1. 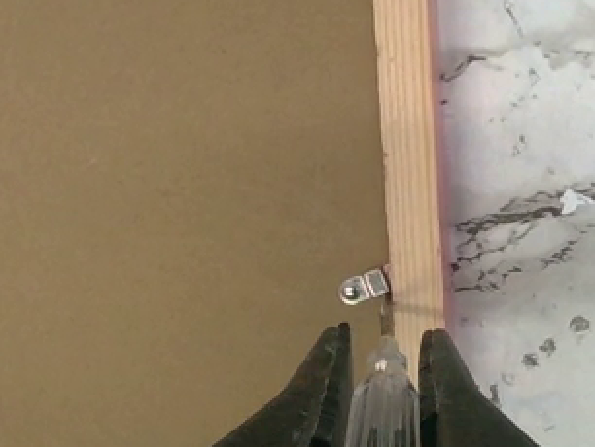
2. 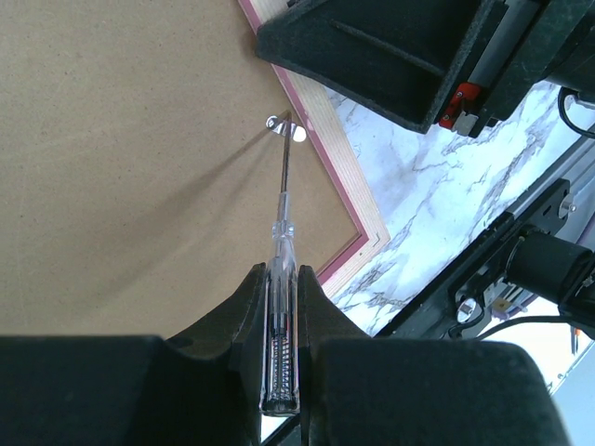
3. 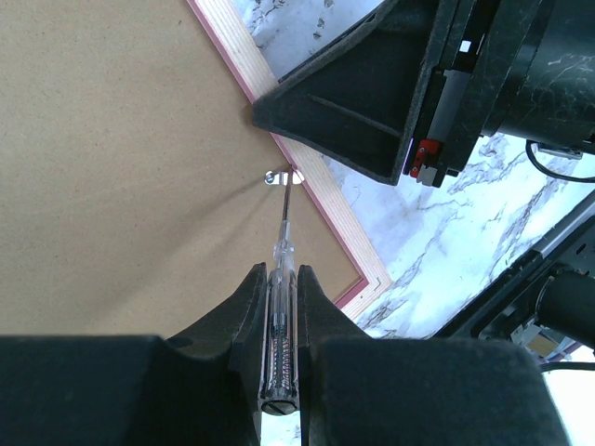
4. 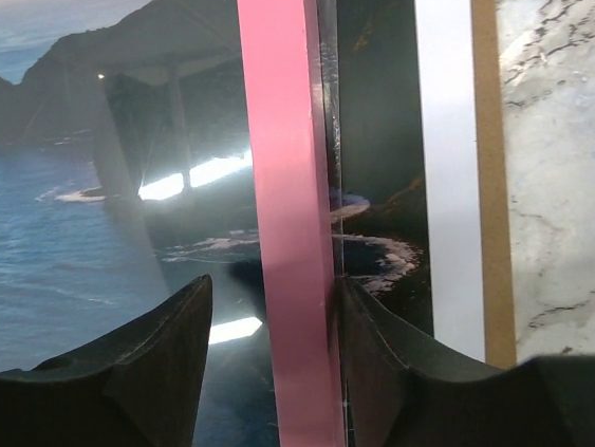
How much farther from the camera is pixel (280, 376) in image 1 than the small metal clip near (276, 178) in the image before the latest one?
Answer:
1.3in
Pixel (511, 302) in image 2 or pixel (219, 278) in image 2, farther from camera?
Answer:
Pixel (511, 302) in image 2
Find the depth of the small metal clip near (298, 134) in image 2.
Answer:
7.5in
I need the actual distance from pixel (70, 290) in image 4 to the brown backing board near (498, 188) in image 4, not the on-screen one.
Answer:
7.0in
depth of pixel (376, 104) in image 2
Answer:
5.7in
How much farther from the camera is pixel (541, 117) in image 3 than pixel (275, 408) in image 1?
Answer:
0.9in
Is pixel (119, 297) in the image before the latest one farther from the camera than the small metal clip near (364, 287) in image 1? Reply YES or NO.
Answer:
NO
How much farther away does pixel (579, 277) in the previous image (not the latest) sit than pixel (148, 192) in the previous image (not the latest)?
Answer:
6.5in
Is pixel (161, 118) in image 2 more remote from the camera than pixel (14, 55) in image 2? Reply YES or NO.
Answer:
YES
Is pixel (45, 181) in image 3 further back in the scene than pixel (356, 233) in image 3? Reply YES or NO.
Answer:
NO
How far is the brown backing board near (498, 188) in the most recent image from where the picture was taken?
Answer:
5.5in
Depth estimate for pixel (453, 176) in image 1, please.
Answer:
9.0in
